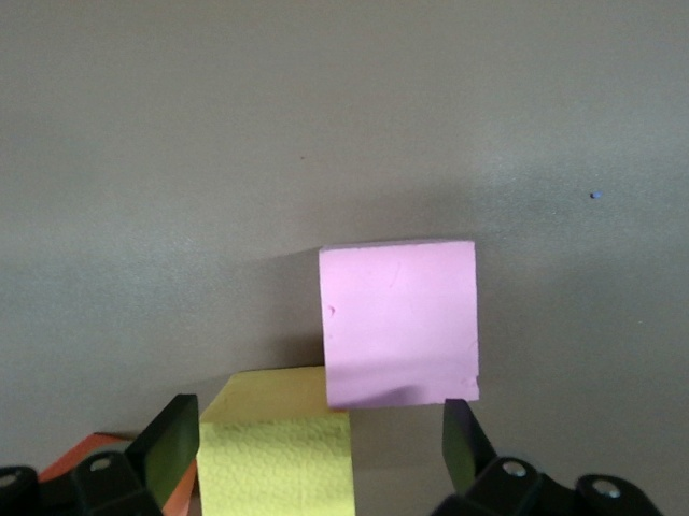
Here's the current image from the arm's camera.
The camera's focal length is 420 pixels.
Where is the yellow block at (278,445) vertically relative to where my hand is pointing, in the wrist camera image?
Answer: 8 mm down
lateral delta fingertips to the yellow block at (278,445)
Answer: 16 mm to the left
